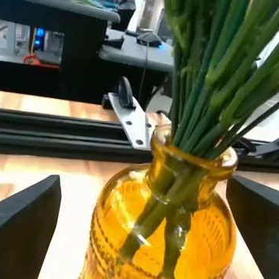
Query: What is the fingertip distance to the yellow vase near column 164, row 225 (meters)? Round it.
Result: 0.03 meters
